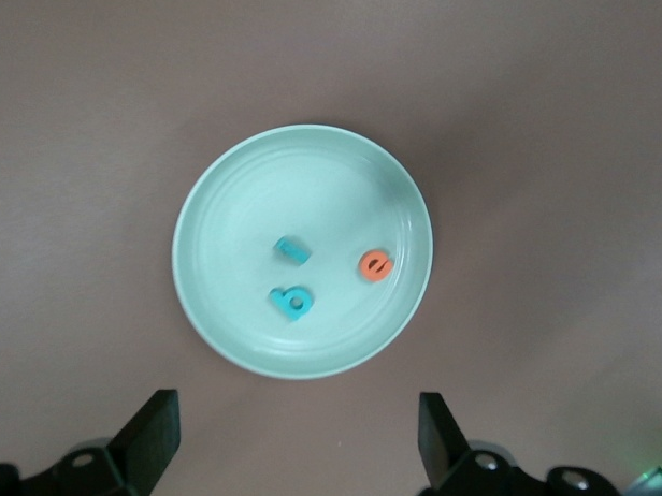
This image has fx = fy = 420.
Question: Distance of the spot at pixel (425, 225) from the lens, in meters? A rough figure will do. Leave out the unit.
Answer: 0.33

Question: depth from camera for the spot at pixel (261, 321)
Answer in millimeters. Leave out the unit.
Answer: 339

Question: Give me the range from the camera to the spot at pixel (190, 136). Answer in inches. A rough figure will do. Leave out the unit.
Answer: 12

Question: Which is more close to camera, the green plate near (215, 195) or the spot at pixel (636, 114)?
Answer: green plate near (215, 195)

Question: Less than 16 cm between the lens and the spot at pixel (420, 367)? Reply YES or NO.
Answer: NO

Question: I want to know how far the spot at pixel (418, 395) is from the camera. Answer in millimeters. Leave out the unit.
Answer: 393

